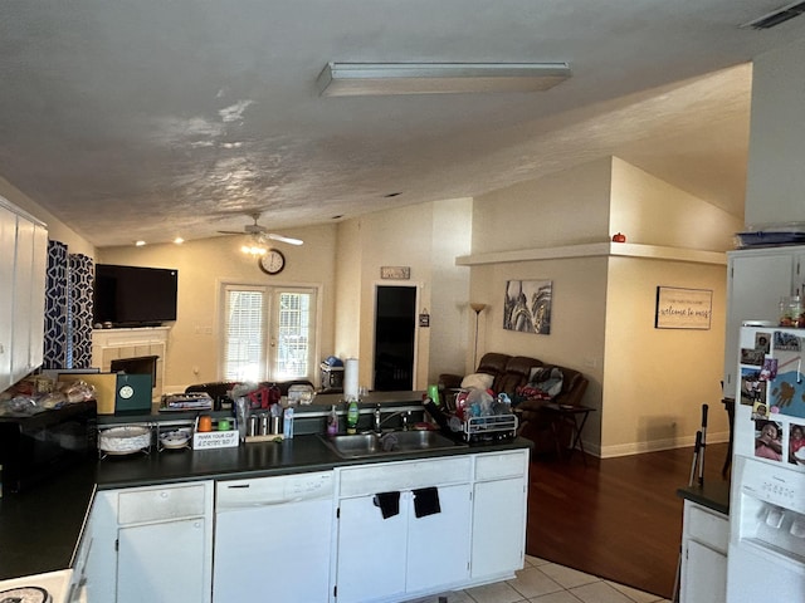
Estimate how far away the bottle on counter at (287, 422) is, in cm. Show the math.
Opposite edges: (289, 407), (287, 439)
Real span ≈ 18.6 cm
Span in the image = √((289 - 287)² + (439 - 407)²) = 32 px
Focal length ≈ 530 px
Depth = focal length · real span / span in the image = 530 · 18.6 / 32 = 308.1 cm
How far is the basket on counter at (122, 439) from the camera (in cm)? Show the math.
Opposite edges: (98, 442), (151, 440)
Real span ≈ 26.6 cm
Span in the image = √((151 - 98)² + (442 - 440)²) = 53 px
Depth = focal length · real span / span in the image = 530 · 26.6 / 53 = 266.0 cm
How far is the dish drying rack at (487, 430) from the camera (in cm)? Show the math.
Opposite edges: (463, 430), (518, 426)
Real span ≈ 33.5 cm
Span in the image = √((518 - 463)² + (430 - 426)²) = 55 px
Depth = focal length · real span / span in the image = 530 · 33.5 / 55 = 322.8 cm
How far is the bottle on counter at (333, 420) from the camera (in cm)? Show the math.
Opposite edges: (332, 405), (332, 436)
Real span ≈ 19.2 cm
Span in the image = 436 - 405 = 31 px
Depth = focal length · real span / span in the image = 530 · 19.2 / 31 = 328.3 cm
